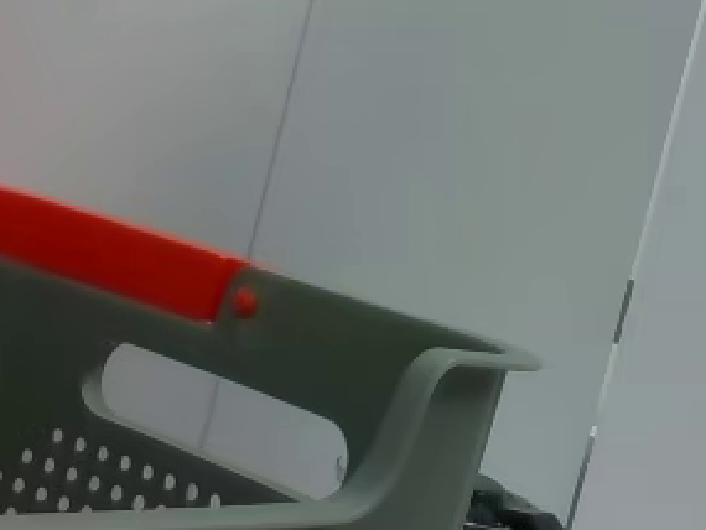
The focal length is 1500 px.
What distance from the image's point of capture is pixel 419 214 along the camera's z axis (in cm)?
77.7

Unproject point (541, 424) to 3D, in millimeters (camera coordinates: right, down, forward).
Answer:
(117, 100, 937)

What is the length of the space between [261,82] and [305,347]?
228 mm

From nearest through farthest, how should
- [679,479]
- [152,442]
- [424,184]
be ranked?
[152,442], [424,184], [679,479]

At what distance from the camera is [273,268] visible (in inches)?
27.30

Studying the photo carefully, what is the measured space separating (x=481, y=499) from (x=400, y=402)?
256 mm

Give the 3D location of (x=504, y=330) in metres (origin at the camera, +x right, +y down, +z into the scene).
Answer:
(0.088, 0.038, 0.873)

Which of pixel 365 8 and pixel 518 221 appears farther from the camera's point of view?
pixel 518 221

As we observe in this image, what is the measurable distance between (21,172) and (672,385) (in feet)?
1.707

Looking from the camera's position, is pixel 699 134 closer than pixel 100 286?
No

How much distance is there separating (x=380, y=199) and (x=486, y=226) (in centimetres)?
10.3

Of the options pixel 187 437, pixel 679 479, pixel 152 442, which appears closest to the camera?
pixel 152 442

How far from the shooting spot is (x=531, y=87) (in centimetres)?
82.8

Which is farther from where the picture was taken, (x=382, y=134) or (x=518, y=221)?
(x=518, y=221)

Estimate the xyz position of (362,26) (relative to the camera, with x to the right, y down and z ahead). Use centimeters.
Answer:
(0.5, -11.2, 70.2)

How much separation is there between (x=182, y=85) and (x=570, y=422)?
17.28 inches

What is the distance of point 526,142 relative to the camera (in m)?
0.838

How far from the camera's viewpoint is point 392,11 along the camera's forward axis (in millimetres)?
717

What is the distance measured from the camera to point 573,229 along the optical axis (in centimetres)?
90.4

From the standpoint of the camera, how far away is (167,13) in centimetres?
60.6

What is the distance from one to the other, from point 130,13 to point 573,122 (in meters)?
0.355

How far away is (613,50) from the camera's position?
887 mm

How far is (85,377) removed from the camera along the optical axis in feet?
1.665
